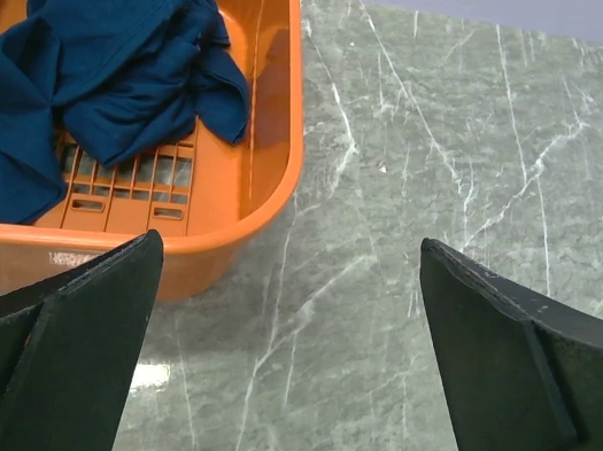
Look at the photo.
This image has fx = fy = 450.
### Using clock directions with 12 straight ahead, is the basket at (206, 191) nearer 3 o'clock or 9 o'clock for someone in front of the camera facing it?
(A) 3 o'clock
(B) 9 o'clock
(A)

### If the camera had to face the cloth at (116, 55) squarely, which way would it rotate, left or right?
(A) right
(B) left
(B)

